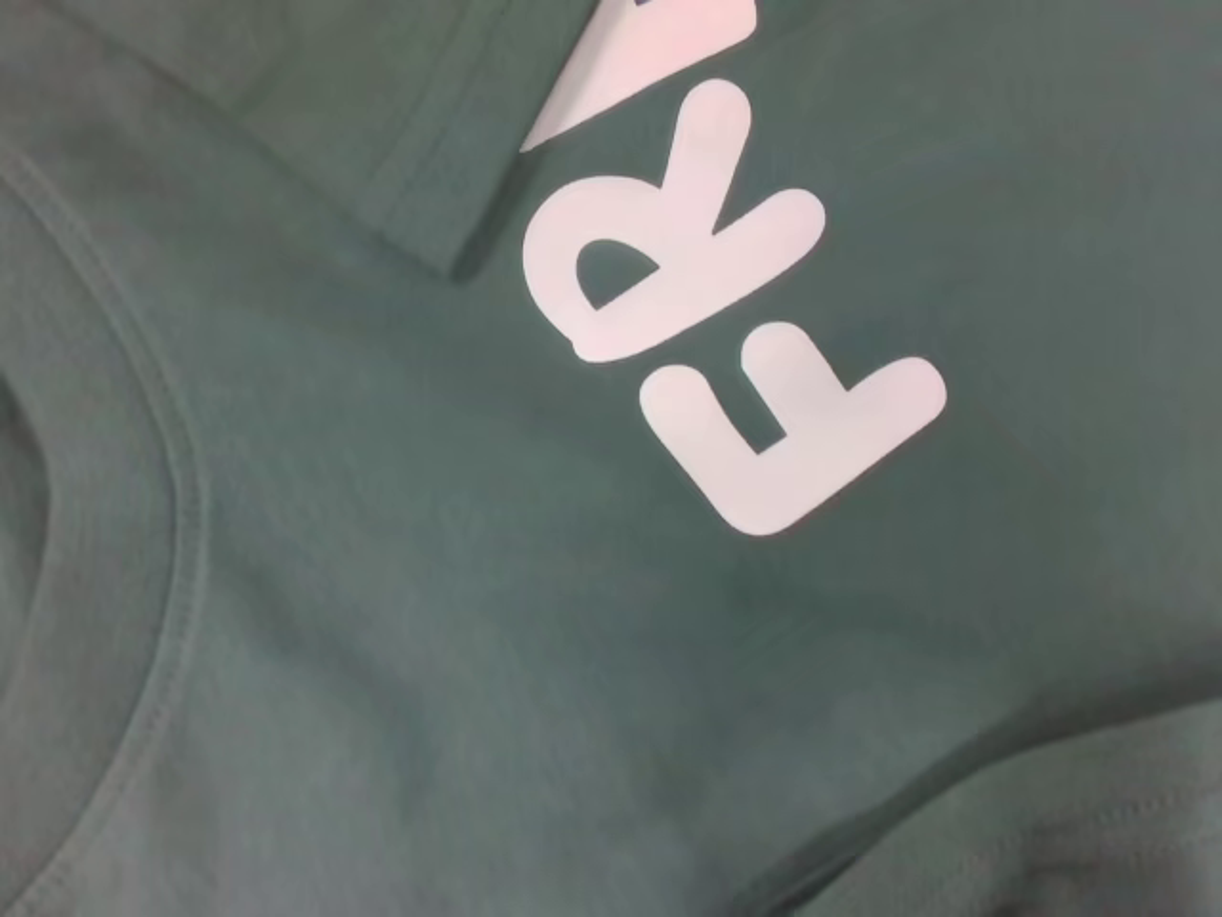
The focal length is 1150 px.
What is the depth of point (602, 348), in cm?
20.8
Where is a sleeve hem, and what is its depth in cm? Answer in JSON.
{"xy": [459, 144], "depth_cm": 20.7}
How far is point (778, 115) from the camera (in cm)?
21.2
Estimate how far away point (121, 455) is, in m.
0.20
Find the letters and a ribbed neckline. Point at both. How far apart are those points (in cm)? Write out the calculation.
Letters: at (787, 379), depth ≈ 20.9 cm
Ribbed neckline: at (134, 535), depth ≈ 20.1 cm
Offset in the image plane ≈ 11.7 cm
Depth offset = 20.9 − 20.1 = 0.8 cm
Distance = √(offset in the image plane² + depth offset²) = √(11.7² + 0.8²) = 11.7 cm
